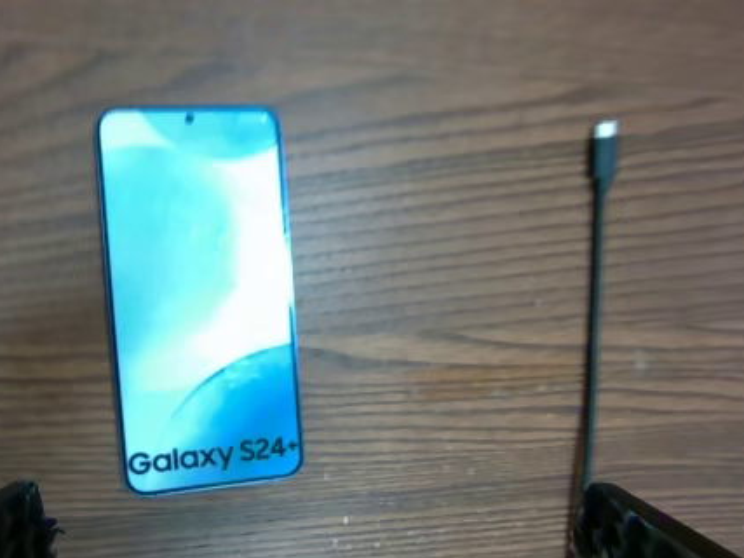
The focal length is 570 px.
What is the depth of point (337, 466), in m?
0.258
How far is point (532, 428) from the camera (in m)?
0.278
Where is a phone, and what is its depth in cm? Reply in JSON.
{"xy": [197, 258], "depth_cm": 23.4}
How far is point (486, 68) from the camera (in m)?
0.269
